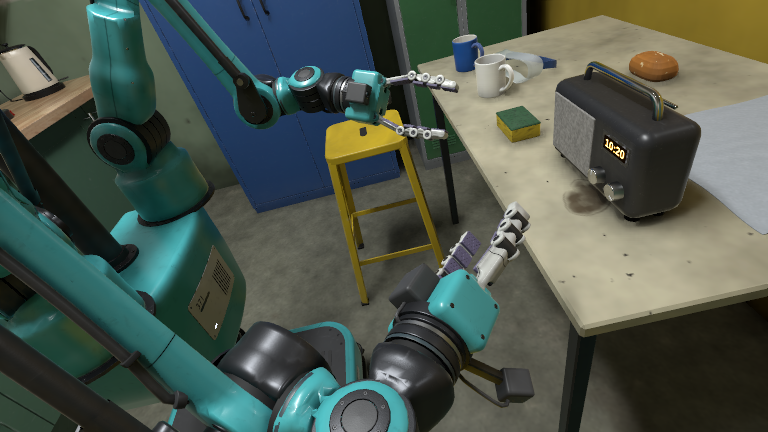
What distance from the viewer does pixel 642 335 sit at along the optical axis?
1.197 metres

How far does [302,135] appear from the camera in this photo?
79.76 inches

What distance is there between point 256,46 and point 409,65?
0.723m

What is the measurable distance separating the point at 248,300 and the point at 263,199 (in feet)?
2.317

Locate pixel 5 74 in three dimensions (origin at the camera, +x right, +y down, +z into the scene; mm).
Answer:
(-2003, -749, 2009)

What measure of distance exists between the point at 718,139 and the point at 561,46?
68.5 cm

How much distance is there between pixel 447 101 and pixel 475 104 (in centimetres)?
9.3

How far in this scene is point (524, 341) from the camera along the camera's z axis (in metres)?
1.271

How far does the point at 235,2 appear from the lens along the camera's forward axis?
163.8 cm

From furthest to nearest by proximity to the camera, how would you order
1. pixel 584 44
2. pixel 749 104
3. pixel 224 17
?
pixel 224 17, pixel 584 44, pixel 749 104

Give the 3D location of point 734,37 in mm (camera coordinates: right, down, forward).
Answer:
(949, -483, 1028)

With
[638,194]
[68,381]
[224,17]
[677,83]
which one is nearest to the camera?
[68,381]

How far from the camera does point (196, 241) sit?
75.3cm

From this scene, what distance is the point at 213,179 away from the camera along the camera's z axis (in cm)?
262.5

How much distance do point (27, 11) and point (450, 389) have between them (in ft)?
9.133

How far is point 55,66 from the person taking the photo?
2.115 meters

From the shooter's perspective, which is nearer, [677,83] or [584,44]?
[677,83]

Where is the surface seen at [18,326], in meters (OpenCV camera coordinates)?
(-0.438, 0.132, 0.455)

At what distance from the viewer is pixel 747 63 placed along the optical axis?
880 millimetres

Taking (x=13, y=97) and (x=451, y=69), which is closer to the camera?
(x=451, y=69)

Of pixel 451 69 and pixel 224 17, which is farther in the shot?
pixel 224 17

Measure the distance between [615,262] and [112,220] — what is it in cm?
196.8

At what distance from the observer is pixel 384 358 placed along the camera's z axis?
0.272 meters
